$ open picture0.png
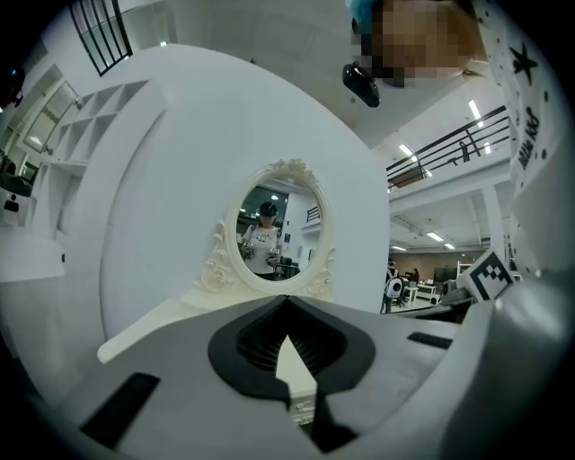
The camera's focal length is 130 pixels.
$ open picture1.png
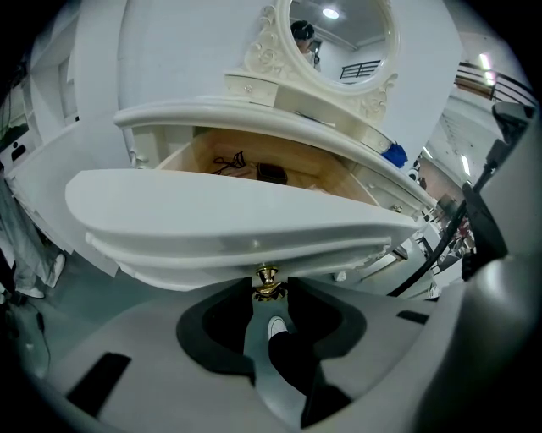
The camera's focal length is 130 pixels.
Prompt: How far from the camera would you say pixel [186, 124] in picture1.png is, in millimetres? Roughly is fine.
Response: 136 mm.

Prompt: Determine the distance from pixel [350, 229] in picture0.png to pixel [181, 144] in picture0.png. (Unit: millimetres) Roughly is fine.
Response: 1134 mm.

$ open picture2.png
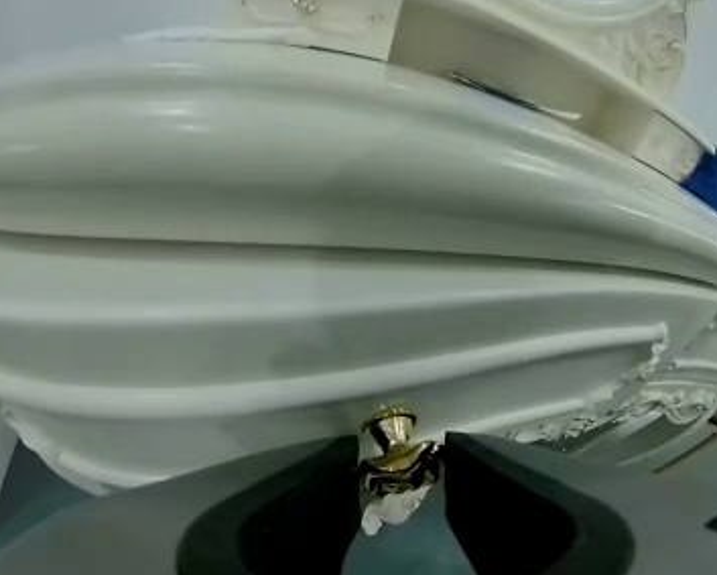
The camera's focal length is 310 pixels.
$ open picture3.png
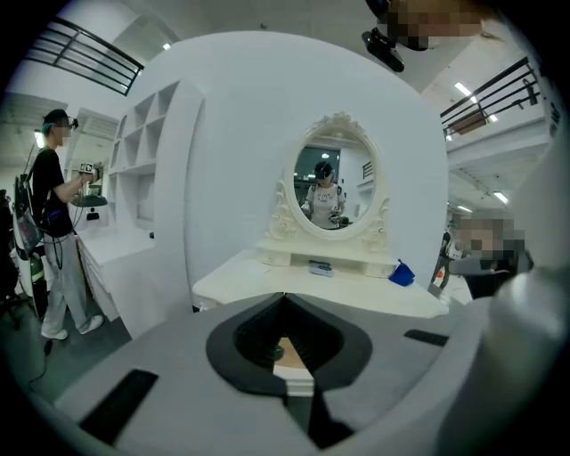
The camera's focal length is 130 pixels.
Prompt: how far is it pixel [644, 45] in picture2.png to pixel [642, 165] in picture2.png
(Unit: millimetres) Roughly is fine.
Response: 220 mm.

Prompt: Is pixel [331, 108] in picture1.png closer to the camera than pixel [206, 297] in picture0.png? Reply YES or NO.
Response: YES.

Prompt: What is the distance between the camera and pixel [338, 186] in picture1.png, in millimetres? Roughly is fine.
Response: 269 mm.

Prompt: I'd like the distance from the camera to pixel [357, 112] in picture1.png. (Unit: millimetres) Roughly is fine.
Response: 412 mm.

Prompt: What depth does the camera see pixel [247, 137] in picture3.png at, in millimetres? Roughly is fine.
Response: 714 mm.

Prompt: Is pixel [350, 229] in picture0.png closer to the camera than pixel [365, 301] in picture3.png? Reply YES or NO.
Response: NO.

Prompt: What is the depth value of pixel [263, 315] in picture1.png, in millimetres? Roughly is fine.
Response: 579 mm.

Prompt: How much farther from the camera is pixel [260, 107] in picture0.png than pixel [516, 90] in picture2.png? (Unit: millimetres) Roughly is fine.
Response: 359 mm.

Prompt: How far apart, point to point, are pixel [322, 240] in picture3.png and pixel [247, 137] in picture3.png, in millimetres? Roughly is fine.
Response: 752 mm.

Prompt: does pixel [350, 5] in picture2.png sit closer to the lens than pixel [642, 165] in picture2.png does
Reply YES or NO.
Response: YES.

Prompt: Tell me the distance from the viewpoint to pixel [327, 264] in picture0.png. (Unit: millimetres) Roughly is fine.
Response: 708 mm.

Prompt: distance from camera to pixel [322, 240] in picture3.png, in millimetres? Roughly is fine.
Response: 699 mm.

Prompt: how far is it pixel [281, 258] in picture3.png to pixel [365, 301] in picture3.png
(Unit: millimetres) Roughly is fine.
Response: 393 mm.

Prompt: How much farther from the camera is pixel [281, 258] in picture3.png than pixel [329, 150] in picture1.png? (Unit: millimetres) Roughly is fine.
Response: 439 mm.

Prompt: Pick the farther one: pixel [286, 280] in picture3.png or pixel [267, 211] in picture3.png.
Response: Pixel [267, 211] in picture3.png.

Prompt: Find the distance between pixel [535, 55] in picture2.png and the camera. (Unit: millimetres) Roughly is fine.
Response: 284 mm.

